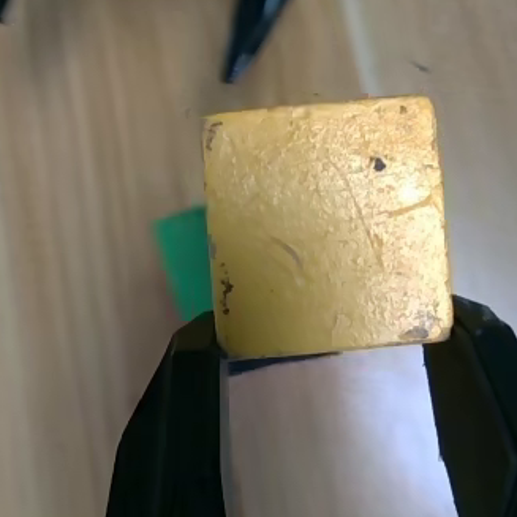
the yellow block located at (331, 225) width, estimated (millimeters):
36
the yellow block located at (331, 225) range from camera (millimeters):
98
